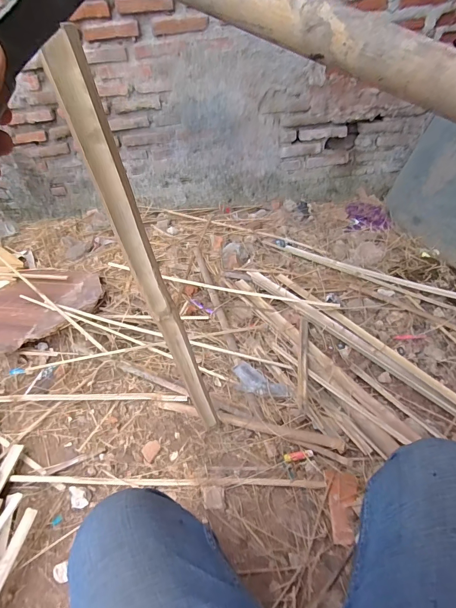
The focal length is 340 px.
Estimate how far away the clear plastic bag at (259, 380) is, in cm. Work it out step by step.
Endpoints: (235, 365), (288, 397)
True span: about 18.6 cm
Span in the image = sqrt((288 - 235)^2 + (397 - 365)^2) = 62 px
Depth = focal length * true span / span in the image = 340 * 18.6 / 62 = 102.0 cm
